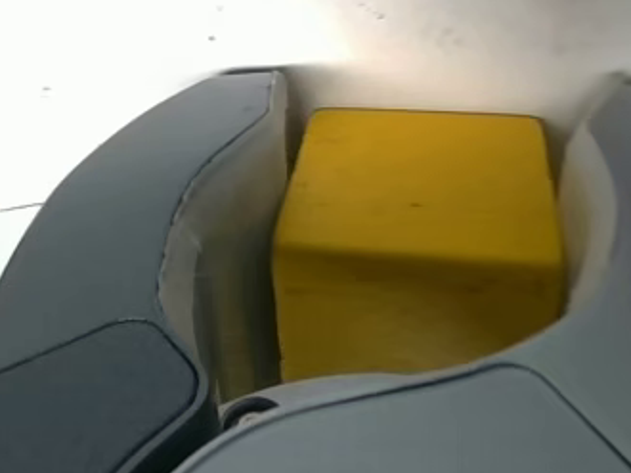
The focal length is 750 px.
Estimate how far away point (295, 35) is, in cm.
13.2
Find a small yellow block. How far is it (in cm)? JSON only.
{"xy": [419, 234], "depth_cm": 10.7}
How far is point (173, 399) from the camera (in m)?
0.07
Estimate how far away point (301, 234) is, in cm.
10.9
